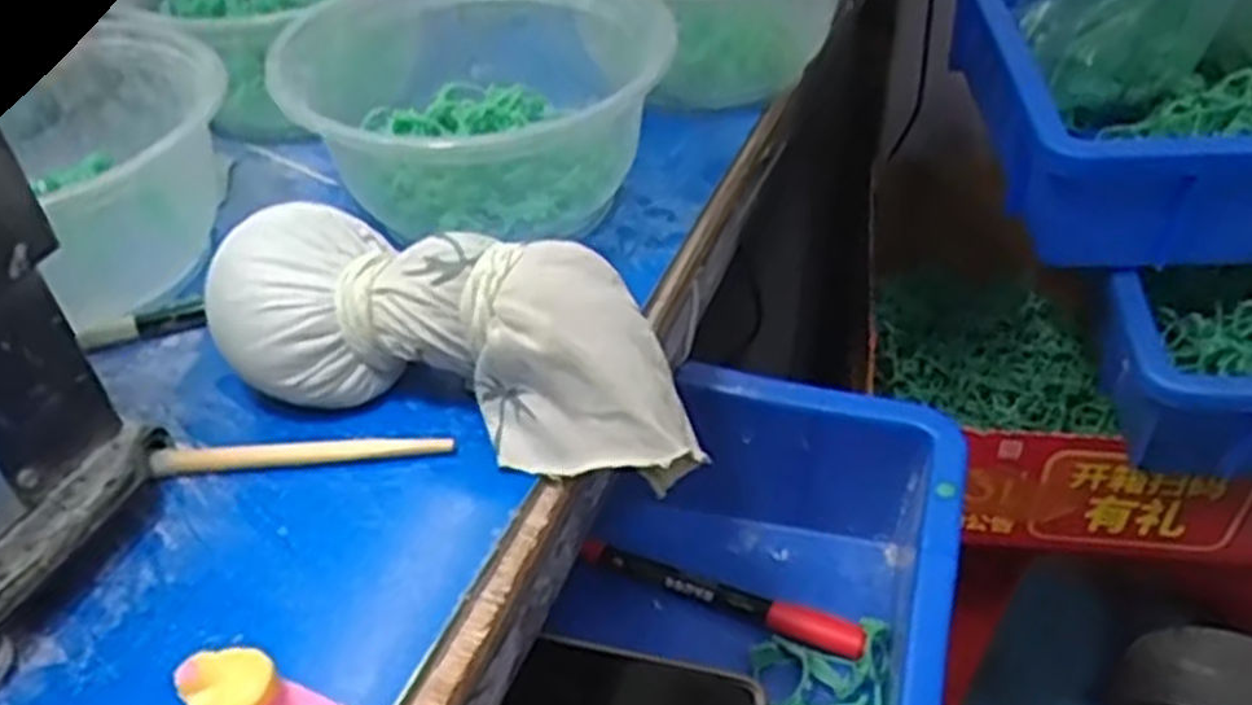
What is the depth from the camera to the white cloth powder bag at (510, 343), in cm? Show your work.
Edges: (205, 302), (672, 378)
Real size across the line of sight ≈ 13.7 cm
Apparent size = √((672 − 205)² + (378 − 302)²) = 473 px
Focal length ≈ 1010 px
Distance from the camera = focal length × real size / apparent size = 1010 × 13.7 / 473 = 29.3 cm
